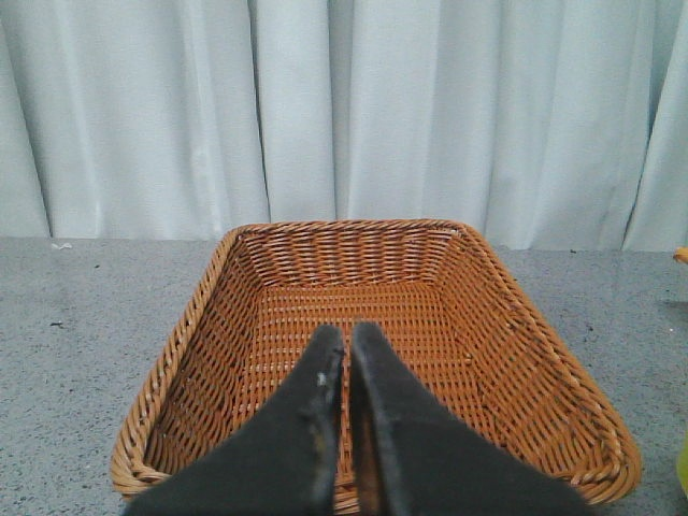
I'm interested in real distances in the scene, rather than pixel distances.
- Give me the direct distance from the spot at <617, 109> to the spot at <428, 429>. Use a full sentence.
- A straight line from the spot at <617, 109> to the spot at <428, 429> would be 59.3 centimetres long.
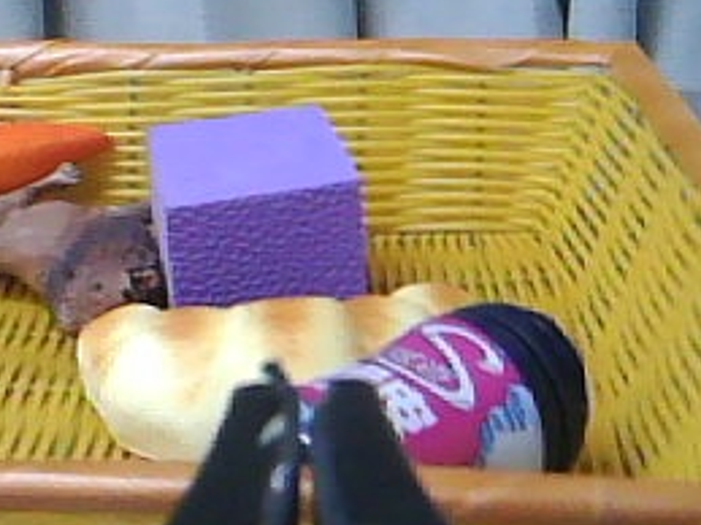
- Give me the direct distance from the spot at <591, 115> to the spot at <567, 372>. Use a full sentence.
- A straight line from the spot at <591, 115> to the spot at <567, 372> would be 17.2 centimetres long.
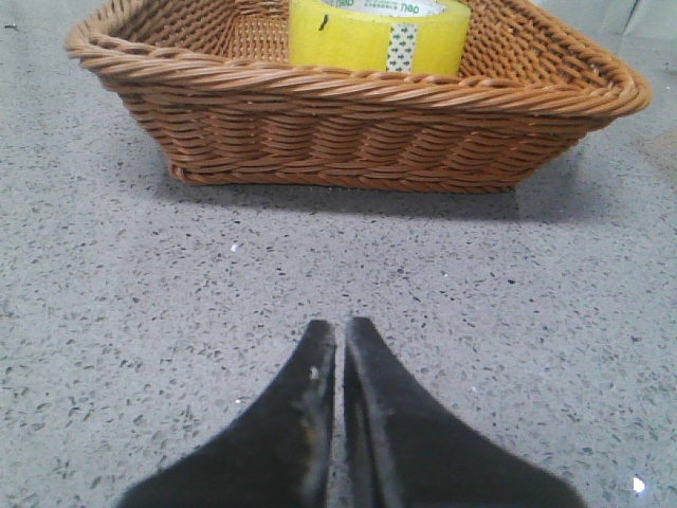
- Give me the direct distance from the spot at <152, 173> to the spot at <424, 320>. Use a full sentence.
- A straight line from the spot at <152, 173> to the spot at <424, 320> would be 15.1 centimetres long.
